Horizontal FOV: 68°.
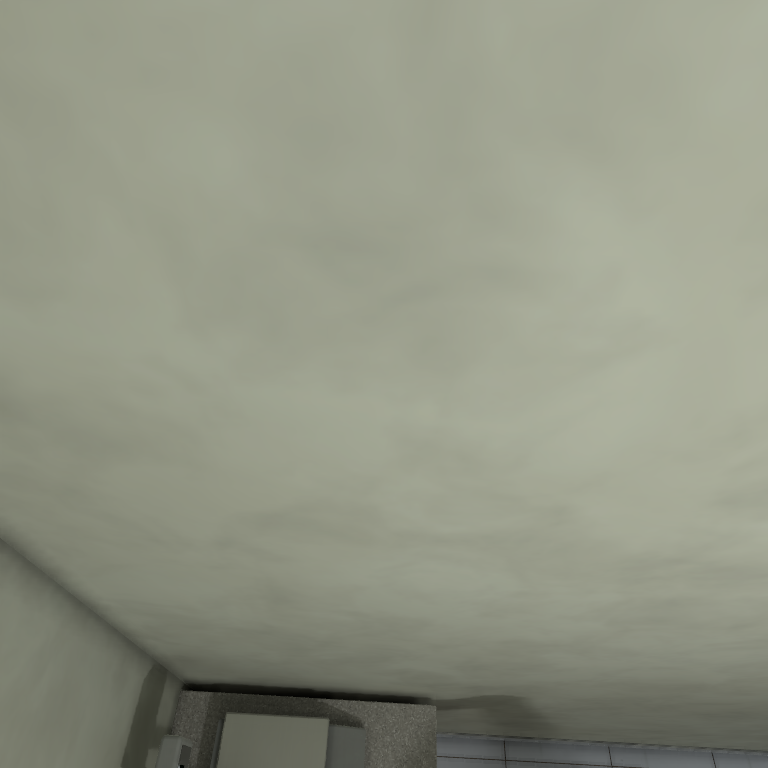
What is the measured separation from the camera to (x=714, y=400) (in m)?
0.364

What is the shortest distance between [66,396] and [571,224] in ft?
1.131

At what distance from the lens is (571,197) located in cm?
24.9

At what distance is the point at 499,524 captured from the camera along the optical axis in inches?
21.16

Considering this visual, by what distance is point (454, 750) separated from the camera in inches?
82.60

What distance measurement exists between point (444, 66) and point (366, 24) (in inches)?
1.23

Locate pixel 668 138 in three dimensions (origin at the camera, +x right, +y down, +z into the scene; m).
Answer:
(0.113, -0.098, 0.225)

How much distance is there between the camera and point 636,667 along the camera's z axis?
40.35 inches

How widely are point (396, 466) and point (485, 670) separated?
842mm

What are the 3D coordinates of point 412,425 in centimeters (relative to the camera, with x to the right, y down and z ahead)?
(2.0, 3.0, 40.4)

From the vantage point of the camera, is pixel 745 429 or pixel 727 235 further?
pixel 745 429

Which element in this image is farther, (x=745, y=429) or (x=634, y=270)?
(x=745, y=429)

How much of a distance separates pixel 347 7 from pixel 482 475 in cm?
34.8

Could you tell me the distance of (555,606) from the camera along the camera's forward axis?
74.3 cm

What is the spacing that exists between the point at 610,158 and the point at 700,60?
43 mm

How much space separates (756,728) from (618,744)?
60.3 cm

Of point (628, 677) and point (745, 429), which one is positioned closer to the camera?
point (745, 429)

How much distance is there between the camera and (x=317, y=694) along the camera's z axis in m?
1.455

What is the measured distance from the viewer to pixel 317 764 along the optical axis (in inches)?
47.39

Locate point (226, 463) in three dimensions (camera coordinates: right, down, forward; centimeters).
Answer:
(-12.9, 6.5, 46.2)

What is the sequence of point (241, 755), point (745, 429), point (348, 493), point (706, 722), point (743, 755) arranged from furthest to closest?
point (743, 755) → point (706, 722) → point (241, 755) → point (348, 493) → point (745, 429)

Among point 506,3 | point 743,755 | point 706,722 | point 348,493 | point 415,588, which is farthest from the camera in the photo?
point 743,755

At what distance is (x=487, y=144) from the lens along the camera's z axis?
0.757 feet
